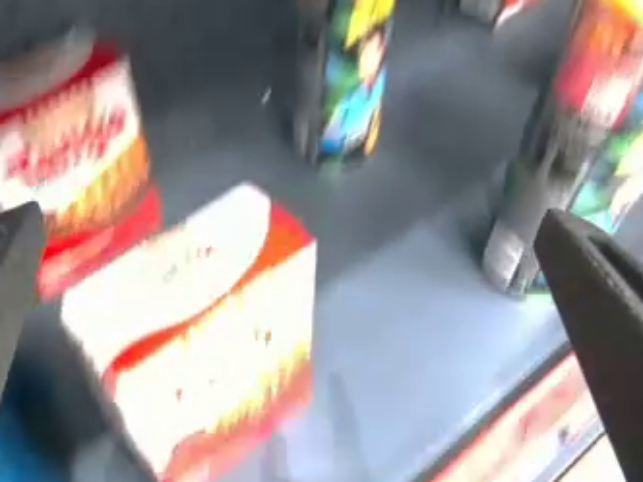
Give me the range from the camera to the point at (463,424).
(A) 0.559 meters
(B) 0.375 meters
B
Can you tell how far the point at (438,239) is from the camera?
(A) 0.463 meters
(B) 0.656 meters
A
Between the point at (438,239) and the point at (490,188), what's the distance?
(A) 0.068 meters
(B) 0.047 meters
A
